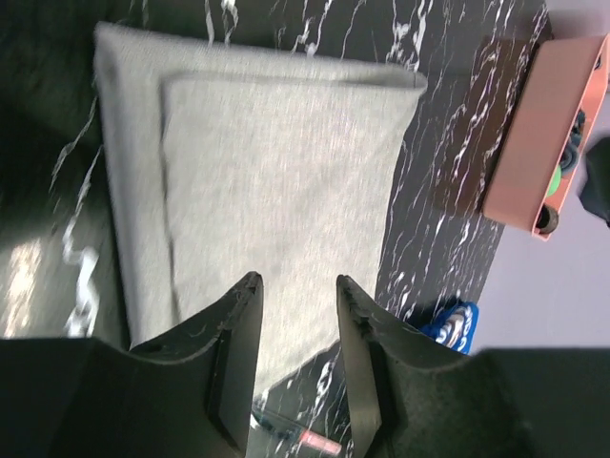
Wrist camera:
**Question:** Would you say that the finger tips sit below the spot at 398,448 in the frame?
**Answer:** No.

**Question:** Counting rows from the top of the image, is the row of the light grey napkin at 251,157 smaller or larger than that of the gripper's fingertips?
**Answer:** The row number is smaller for the light grey napkin at 251,157.

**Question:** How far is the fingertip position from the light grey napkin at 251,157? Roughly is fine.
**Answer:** Estimated at 10 cm.

